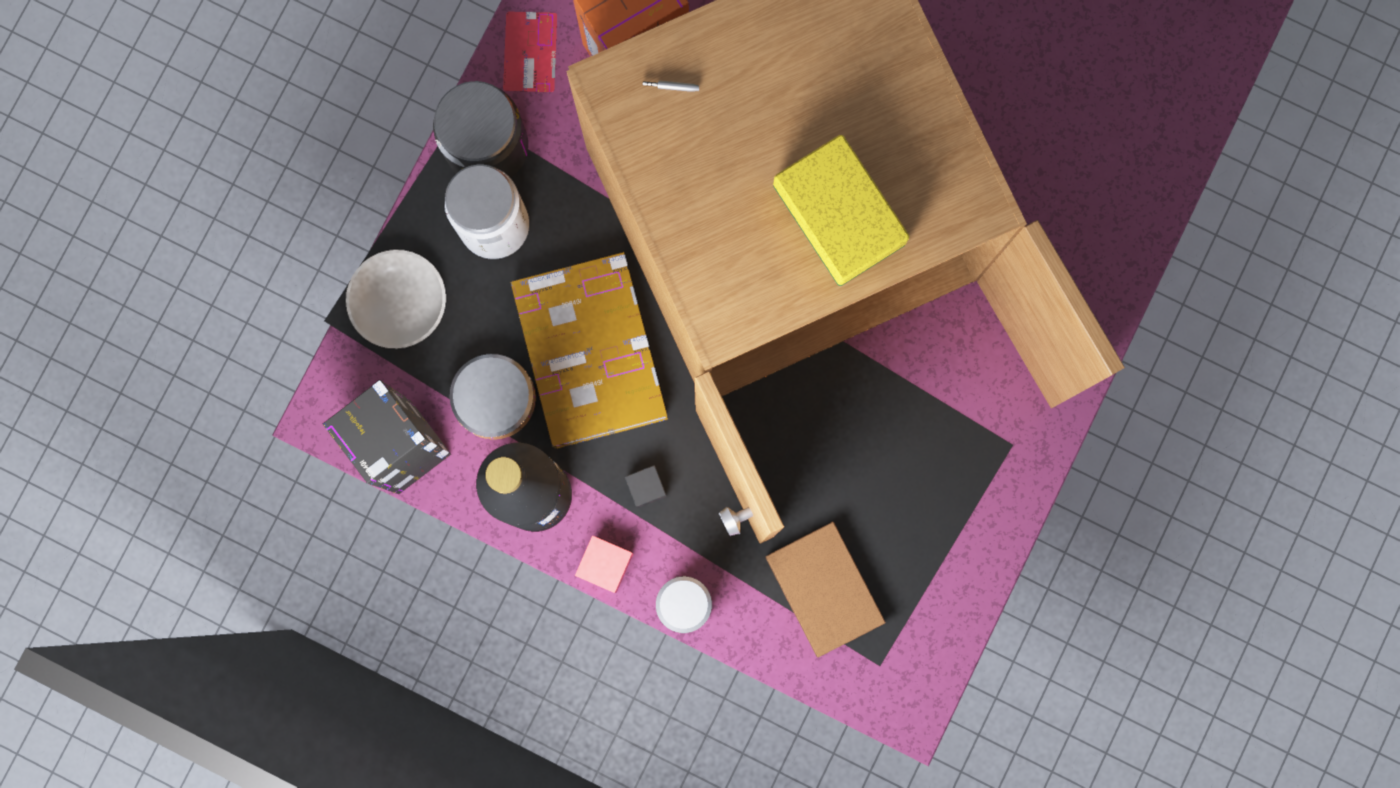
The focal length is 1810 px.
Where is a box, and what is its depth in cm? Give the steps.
Pixel: (825, 590)
Edge pixels: (799, 539), (851, 639)
Size in the image = sqrt((851 - 799)**2 + (639 - 539)**2) = 113 px
Real size ~ 11.3 cm
Distance from the camera = focal length * real size / size in the image = 1810 * 11.3 / 113 = 181.0 cm
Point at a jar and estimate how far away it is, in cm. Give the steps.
Pixel: (480, 128)
Edge pixels: (433, 124), (525, 131)
Size in the image = sqrt((525 - 433)**2 + (131 - 124)**2) = 92 px
Real size ~ 9.2 cm
Distance from the camera = focal length * real size / size in the image = 1810 * 9.2 / 92 = 181.0 cm
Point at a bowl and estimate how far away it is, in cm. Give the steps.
Pixel: (395, 299)
Edge pixels: (346, 299), (445, 299)
Size in the image = 445 - 346 = 99 px
Real size ~ 10.2 cm
Distance from the camera = focal length * real size / size in the image = 1810 * 10.2 / 99 = 186.5 cm
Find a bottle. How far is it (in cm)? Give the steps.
Pixel: (523, 487)
Edge pixels: (494, 517), (552, 460)
Size in the image = sqrt((552 - 494)**2 + (517 - 460)**2) = 81 px
Real size ~ 7.4 cm
Distance from the camera = focal length * real size / size in the image = 1810 * 7.4 / 81 = 165.4 cm
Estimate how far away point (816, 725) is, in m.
2.46
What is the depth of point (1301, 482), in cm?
249.4
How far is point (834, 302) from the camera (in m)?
1.60
